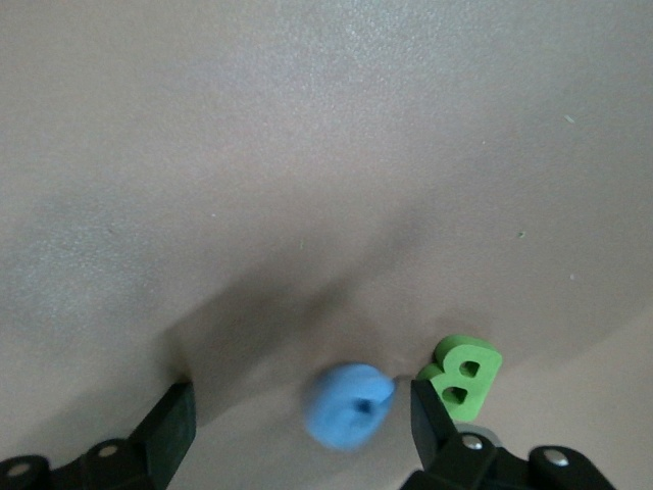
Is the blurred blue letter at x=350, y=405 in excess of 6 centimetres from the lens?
yep
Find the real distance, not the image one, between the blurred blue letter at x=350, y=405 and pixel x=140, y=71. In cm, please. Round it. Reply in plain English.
Straight line: 13 centimetres.
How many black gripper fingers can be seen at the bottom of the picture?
Two black gripper fingers can be seen.
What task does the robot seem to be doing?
It seems to be moving in to pick up one of the small objects on the pale surface.
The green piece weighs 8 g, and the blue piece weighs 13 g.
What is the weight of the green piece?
8 g
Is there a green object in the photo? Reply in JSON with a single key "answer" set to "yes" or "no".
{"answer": "yes"}
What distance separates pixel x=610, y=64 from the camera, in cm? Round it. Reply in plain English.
It's 13 centimetres away.
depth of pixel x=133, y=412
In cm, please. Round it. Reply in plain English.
15 centimetres or so.
